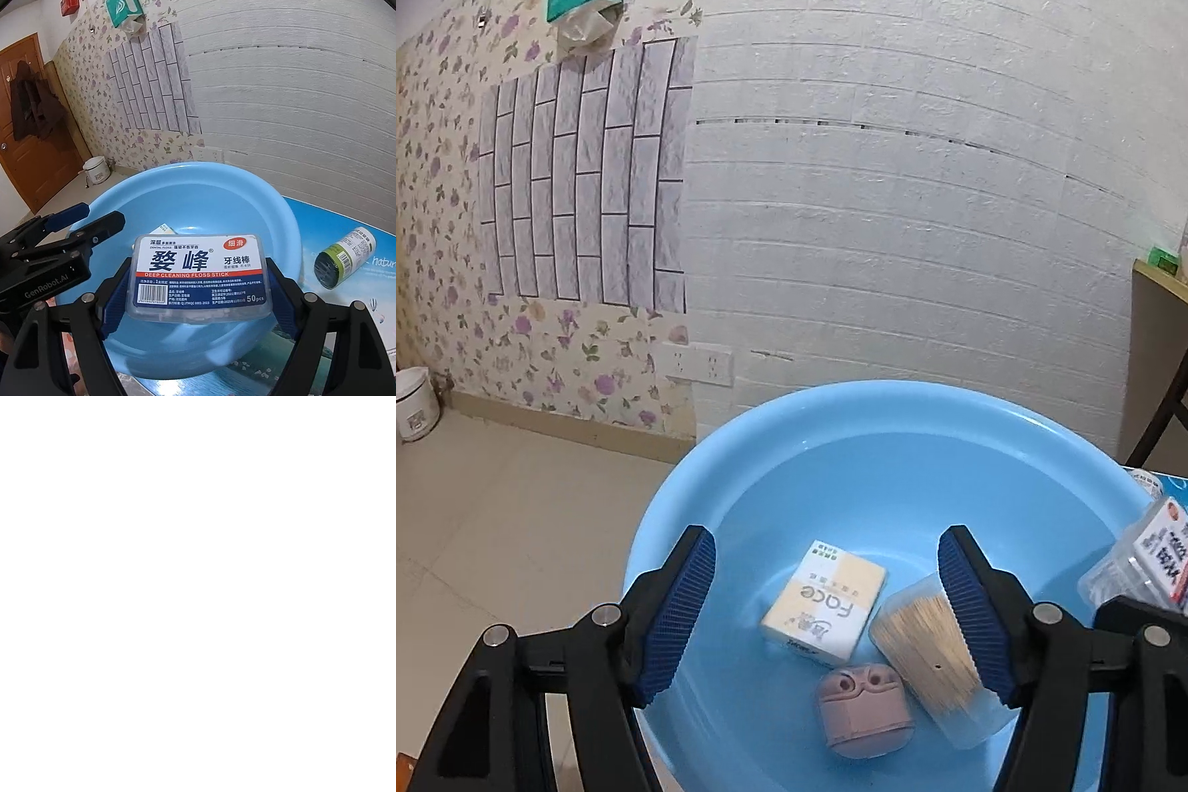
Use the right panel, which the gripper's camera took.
| sensor-to-yellow-and-white Face packet @ (825, 601) distance | 19 centimetres |
| sensor-to-blue basin @ (895, 414) distance | 24 centimetres |
| the spot at (591, 589) or the pink earbud case @ (863, 711) in front | The pink earbud case @ (863, 711) |
| viewer distance to the spot at (561, 425) | 114 centimetres |
| nearest to cam (the spot at (1025, 443)|the spot at (996, 241)) | The spot at (1025, 443) |
| farther from camera (the spot at (547, 524) vs the spot at (799, 665)) | The spot at (547, 524) |
| sensor-to-spot at (750, 310) distance | 83 centimetres |
